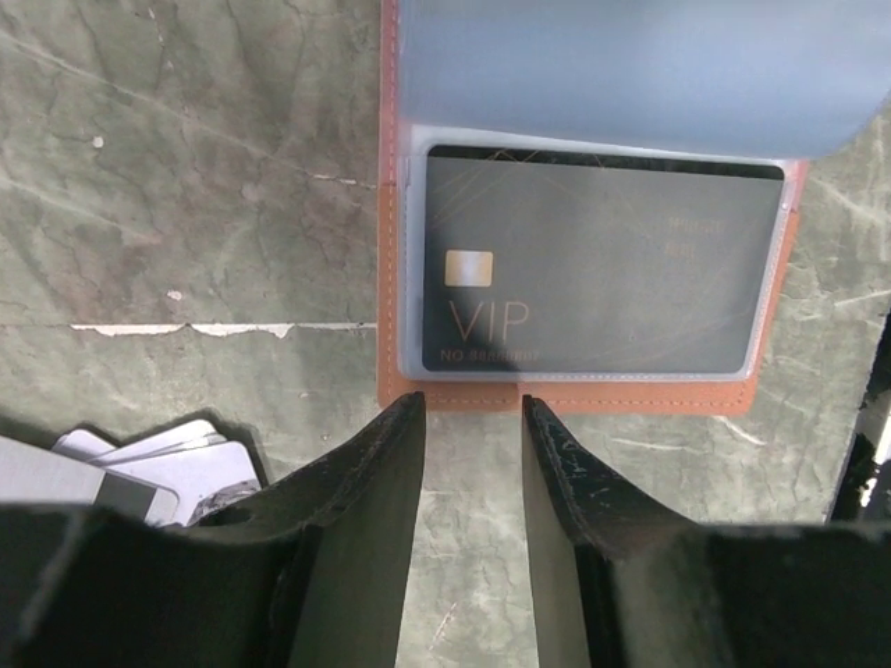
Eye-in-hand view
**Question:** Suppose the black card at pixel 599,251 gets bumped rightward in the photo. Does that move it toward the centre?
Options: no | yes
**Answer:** no

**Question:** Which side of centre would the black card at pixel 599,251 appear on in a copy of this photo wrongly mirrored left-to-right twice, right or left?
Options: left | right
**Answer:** right

